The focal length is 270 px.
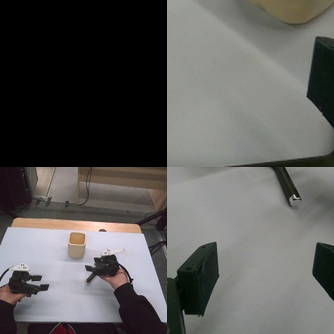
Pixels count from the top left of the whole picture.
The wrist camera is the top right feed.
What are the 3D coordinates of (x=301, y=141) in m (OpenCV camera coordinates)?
(0.029, 0.034, 0.167)

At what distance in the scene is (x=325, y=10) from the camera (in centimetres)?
21.2

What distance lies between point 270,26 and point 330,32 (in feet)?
0.14

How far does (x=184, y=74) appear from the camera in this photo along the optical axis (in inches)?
7.62

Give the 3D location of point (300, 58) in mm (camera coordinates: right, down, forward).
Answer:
(34, -18, 194)

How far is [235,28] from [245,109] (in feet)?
0.22

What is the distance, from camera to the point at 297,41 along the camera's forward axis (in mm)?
201

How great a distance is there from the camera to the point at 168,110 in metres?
0.18

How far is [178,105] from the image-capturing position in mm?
182

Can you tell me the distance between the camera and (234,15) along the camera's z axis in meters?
0.22

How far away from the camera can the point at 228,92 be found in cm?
18.5

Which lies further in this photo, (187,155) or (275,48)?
(275,48)

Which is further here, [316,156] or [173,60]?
[173,60]

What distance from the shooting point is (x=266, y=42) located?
0.664 ft

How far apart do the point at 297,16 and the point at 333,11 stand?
3.5cm

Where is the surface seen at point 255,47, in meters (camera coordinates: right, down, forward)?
(0.003, -0.027, 0.201)

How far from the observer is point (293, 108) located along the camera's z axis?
17.7 cm

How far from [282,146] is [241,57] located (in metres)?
0.07

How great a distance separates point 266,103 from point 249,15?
77mm

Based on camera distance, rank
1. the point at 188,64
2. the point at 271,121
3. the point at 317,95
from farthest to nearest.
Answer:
the point at 188,64 > the point at 271,121 > the point at 317,95

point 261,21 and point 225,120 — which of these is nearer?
point 225,120

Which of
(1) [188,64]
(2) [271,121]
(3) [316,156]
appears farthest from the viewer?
(1) [188,64]
